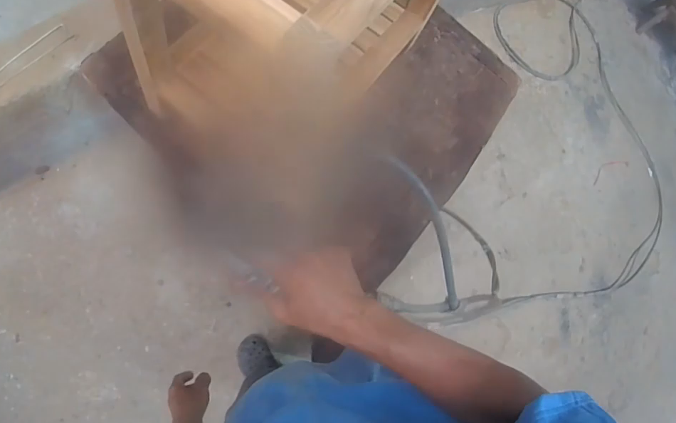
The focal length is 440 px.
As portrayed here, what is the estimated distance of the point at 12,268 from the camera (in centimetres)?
117.3

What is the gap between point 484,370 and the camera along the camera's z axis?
1.280 feet

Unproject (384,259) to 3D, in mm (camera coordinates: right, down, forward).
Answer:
(84, 86, 783)

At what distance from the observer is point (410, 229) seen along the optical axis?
800 mm

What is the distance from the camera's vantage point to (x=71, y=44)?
895 millimetres

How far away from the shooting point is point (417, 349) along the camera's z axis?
401 millimetres

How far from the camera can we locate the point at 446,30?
983mm

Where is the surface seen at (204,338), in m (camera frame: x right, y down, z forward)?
(-0.404, 0.405, 1.287)

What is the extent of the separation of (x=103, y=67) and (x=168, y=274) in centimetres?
74.9

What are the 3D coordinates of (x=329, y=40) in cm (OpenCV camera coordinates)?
(-0.4, -14.4, 35.2)

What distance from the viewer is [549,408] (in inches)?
11.75

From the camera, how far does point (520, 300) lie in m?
1.587

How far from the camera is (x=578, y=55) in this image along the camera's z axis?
206.1cm
